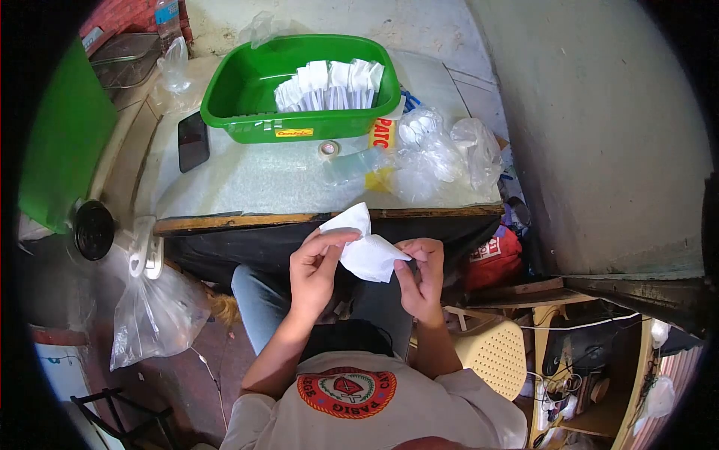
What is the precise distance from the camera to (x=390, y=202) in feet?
1.456

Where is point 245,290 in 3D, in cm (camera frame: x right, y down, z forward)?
(-35.5, 17.0, 57.2)

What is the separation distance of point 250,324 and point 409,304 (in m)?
0.486

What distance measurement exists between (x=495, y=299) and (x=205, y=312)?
4.230ft

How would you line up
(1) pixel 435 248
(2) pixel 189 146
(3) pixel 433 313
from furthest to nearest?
(2) pixel 189 146, (3) pixel 433 313, (1) pixel 435 248

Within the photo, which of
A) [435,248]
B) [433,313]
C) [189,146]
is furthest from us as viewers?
[189,146]

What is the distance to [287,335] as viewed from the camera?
280mm

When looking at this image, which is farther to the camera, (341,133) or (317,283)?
(341,133)

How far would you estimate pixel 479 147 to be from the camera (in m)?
0.466

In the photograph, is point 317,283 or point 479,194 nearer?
point 317,283

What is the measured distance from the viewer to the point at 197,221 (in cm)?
35.4

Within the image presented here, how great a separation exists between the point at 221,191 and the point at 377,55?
45.2 cm

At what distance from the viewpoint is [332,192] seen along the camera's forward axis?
0.431 metres

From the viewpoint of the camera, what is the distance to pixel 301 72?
14.98 inches

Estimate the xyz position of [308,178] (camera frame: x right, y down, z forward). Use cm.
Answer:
(-11.9, -10.2, 43.1)

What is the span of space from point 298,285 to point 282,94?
40.5cm

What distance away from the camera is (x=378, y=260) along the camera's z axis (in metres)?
0.287

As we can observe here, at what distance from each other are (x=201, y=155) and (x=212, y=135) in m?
0.056

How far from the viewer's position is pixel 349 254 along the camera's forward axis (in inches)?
11.46

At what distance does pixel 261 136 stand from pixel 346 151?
7.02 inches

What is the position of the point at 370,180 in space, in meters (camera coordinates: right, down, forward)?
(0.002, -0.098, 0.448)

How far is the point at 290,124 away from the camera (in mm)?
410

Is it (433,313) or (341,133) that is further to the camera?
(341,133)
